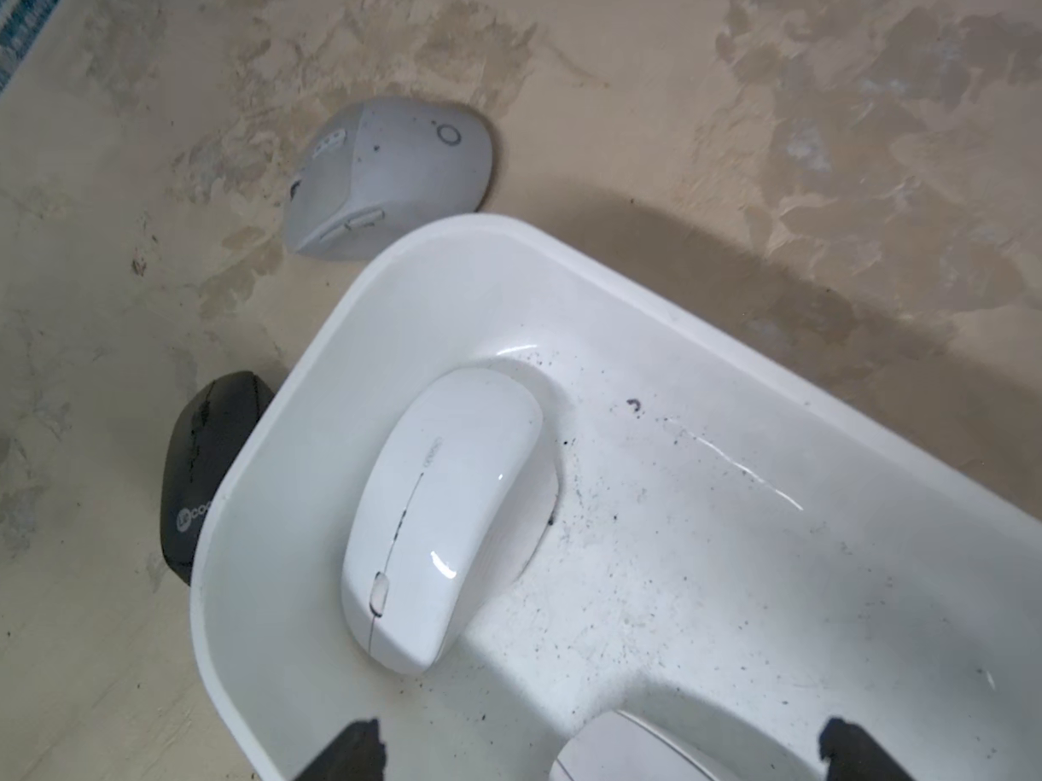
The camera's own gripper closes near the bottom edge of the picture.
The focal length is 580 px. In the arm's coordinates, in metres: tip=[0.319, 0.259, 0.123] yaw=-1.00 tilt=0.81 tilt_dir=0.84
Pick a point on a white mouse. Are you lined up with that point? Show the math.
White mouse: at (455, 508)
Going straight down, the gripper lands at: (694, 696)
Offset right in the picture ≈ -0.077 m
Offset up in the picture ≈ 0.058 m
Picture right, in the arm's axes = (cos(yaw), sin(yaw)) = (cos(-1.00), sin(-1.00)) = (0.540, -0.841)
Picture up, in the arm's axes = (-sin(yaw), cos(yaw)) = (0.841, 0.540)
Move = offset right * picture right + offset up * picture up = -0.077 * (0.540, -0.841) + 0.058 * (0.841, 0.540) = (0.007, 0.096) m
Goal = tip + move = (0.319, 0.259) + (0.007, 0.096) = (0.326, 0.355) m
Distance to move = sqrt(0.007^2 + 0.096^2) = 0.096 m
Lined up (within 0.02 m)? 0.096 >= 0.02, so no
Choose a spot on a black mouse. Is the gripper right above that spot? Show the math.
Black mouse: at (216, 422)
Going straight down, the gripper lands at: (694, 696)
Offset right in the picture ≈ -0.205 m
Offset up in the picture ≈ 0.102 m
Picture right, in the arm's axes = (cos(yaw), sin(yaw)) = (cos(-1.00), sin(-1.00)) = (0.540, -0.841)
Picture up, in the arm's axes = (-sin(yaw), cos(yaw)) = (0.841, 0.540)
Move = offset right * picture right + offset up * picture up = -0.205 * (0.540, -0.841) + 0.102 * (0.841, 0.540) = (-0.025, 0.227) m
Goal = tip + move = (0.319, 0.259) + (-0.025, 0.227) = (0.294, 0.486) m
Distance to move = sqrt((-0.025)^2 + 0.227^2) = 0.228 m
Lined up (within 0.02 m)? 0.228 >= 0.02, so no
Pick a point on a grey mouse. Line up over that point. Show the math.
Grey mouse: at (398, 163)
Going straight down, the gripper lands at: (694, 696)
Offset right in the picture ≈ -0.112 m
Offset up in the picture ≈ 0.197 m
Picture right, in the arm's axes = (cos(yaw), sin(yaw)) = (cos(-1.00), sin(-1.00)) = (0.540, -0.841)
Picture up, in the arm's axes = (-sin(yaw), cos(yaw)) = (0.841, 0.540)
Move = offset right * picture right + offset up * picture up = -0.112 * (0.540, -0.841) + 0.197 * (0.841, 0.540) = (0.105, 0.201) m
Goal = tip + move = (0.319, 0.259) + (0.105, 0.201) = (0.424, 0.460) m
Distance to move = sqrt(0.105^2 + 0.201^2) = 0.227 m
Already lined up (within 0.02 m)? 0.227 >= 0.02, so no
